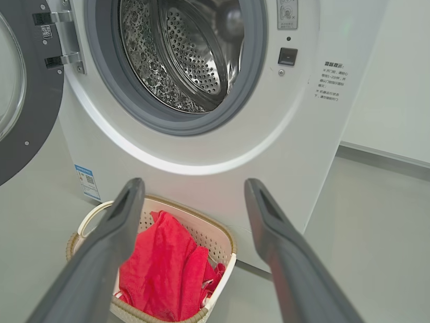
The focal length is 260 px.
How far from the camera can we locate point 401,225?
0.795 m

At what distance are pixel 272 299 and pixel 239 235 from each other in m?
0.164

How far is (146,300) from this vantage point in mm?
433

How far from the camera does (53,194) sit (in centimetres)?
76.0

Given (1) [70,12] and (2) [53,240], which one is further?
(2) [53,240]

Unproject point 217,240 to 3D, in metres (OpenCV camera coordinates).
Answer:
(0.004, 0.169, 0.540)

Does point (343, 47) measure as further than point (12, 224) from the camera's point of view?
No

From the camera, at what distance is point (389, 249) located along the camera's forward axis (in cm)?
71.6

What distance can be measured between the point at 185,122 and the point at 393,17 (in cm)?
74.1

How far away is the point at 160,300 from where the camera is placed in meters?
0.429

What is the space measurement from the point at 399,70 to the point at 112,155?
0.921m

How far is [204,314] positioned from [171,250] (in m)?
0.127

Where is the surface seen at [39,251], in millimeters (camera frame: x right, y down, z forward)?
(-453, 230, 584)

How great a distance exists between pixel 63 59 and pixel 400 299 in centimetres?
89.2

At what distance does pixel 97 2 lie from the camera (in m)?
0.445

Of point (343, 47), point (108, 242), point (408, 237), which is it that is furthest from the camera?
point (408, 237)

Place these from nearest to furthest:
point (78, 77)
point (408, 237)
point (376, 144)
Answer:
1. point (78, 77)
2. point (408, 237)
3. point (376, 144)

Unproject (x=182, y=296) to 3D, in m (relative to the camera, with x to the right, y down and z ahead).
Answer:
(-0.061, 0.247, 0.440)

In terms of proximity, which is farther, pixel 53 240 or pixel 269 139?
pixel 53 240

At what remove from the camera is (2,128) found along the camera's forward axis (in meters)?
0.409

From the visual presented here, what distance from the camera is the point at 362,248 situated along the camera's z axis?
2.329 ft

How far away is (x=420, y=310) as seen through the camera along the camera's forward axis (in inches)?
22.43

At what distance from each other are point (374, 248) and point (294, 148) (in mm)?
498
